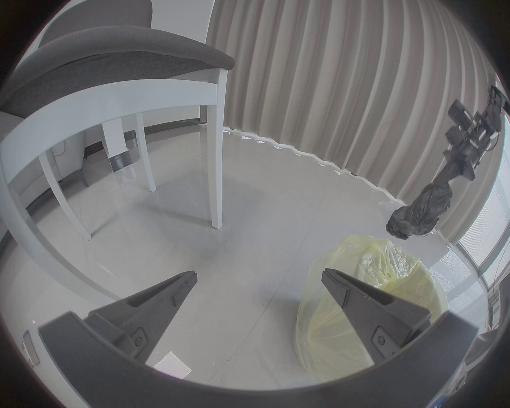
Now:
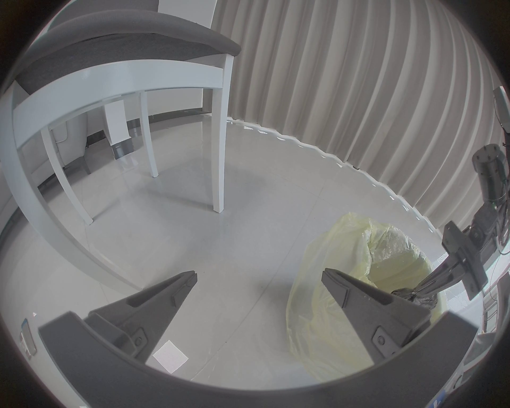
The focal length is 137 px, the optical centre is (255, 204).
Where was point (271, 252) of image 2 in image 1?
[272, 268]
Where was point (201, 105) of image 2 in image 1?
[198, 115]
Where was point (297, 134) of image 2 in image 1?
[294, 142]
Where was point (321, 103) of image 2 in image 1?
[317, 111]
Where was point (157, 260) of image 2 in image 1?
[157, 279]
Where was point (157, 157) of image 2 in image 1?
[154, 170]
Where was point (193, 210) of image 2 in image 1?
[192, 227]
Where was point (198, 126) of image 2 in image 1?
[196, 136]
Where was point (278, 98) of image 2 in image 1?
[275, 107]
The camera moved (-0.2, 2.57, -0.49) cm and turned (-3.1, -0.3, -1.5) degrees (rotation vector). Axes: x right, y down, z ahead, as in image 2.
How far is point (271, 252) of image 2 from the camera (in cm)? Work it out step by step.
Match in image 1: (272, 268)
Lens distortion: small
Corrected for the turn = (272, 268) rotated by (3.1, 0.3, 1.5) degrees = (271, 260)
Parallax in y = 260 − 252 = 8 px, too small to triangulate
Depth by eye ≈ 38.3 cm
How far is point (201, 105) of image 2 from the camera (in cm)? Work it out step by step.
Match in image 1: (198, 115)
Lens distortion: too large to triangulate
Depth by eye ≈ 154.8 cm
